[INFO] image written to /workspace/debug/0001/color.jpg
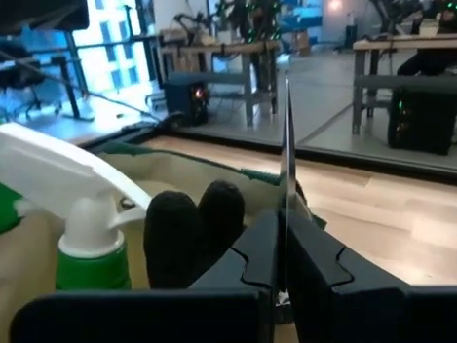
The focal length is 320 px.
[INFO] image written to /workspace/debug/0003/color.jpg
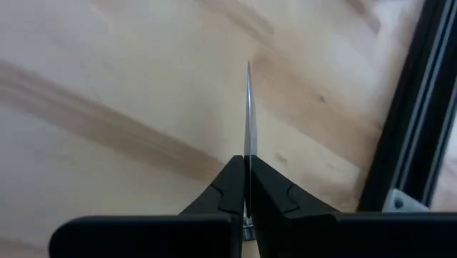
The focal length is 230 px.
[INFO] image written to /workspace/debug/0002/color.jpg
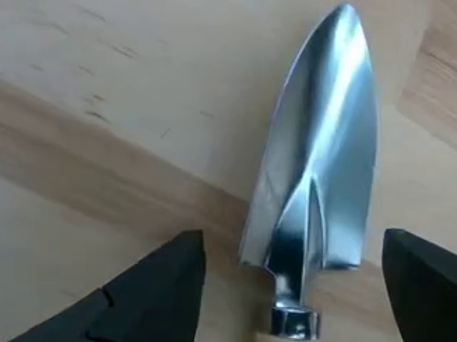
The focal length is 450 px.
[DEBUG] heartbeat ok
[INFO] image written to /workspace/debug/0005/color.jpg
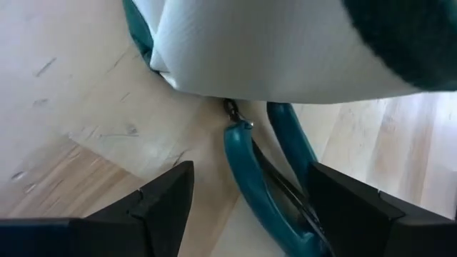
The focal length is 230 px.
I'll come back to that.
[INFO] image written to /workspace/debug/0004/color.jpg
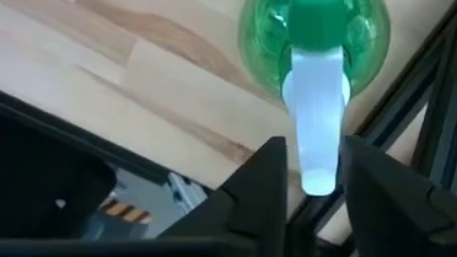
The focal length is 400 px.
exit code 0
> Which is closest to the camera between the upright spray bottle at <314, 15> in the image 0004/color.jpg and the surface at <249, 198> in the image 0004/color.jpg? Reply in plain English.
The nearer one is the surface at <249, 198> in the image 0004/color.jpg.
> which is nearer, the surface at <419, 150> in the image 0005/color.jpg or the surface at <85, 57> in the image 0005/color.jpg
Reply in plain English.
That would be the surface at <85, 57> in the image 0005/color.jpg.
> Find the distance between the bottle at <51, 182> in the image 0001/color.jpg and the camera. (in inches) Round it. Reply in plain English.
Estimated at 5 inches.
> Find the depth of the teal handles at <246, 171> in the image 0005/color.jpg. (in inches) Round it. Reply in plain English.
Maybe 4 inches.
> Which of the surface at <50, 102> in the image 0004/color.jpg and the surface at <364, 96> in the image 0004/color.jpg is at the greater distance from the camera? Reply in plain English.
That's the surface at <50, 102> in the image 0004/color.jpg.
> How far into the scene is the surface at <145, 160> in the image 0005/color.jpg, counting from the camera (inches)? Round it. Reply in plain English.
Somewhere near 4 inches.
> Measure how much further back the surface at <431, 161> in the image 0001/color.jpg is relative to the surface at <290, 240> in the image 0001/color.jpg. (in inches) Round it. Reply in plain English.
The surface at <431, 161> in the image 0001/color.jpg is 91 inches farther back.
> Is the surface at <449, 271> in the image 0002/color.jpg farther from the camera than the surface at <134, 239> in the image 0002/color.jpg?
No.
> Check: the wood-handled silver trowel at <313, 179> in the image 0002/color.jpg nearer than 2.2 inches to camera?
No.
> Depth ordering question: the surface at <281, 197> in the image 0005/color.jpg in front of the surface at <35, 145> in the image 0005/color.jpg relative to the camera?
No.
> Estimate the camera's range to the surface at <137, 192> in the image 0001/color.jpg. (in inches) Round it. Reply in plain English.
The depth is 6 inches.
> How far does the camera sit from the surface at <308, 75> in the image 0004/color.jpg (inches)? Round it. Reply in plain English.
Somewhere near 4 inches.
